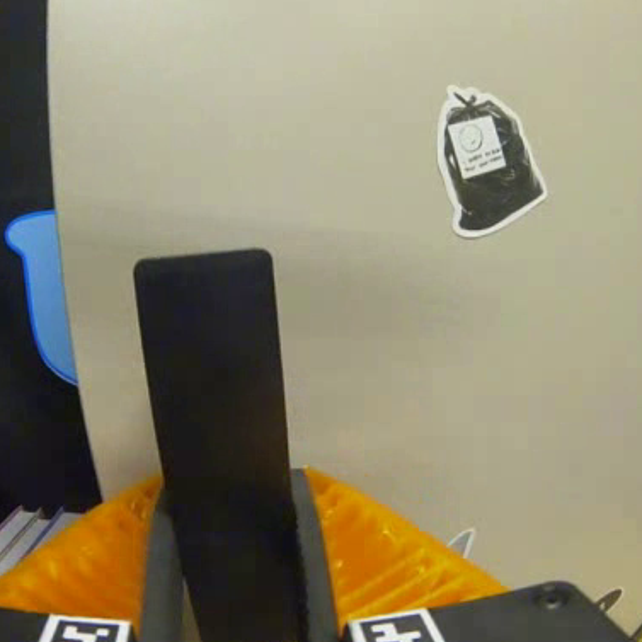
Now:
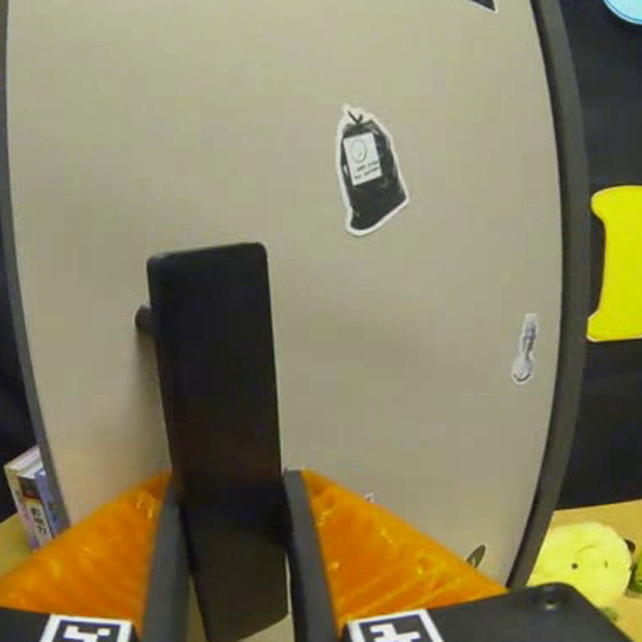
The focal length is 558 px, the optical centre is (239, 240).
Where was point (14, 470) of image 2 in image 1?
out of view
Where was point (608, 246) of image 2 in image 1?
hidden
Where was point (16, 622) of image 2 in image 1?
on the gripper
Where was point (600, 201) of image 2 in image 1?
hidden
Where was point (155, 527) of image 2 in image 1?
on the gripper
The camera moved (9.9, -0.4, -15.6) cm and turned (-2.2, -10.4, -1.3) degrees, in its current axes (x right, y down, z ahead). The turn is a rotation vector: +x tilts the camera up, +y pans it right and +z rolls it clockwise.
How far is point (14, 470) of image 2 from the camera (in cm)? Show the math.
Match in image 1: out of view, so can't triangulate
Depth by eye ≈ 60.6 cm
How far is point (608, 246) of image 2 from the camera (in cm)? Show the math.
Match in image 1: hidden, so can't triangulate
Depth by eye ≈ 80.4 cm
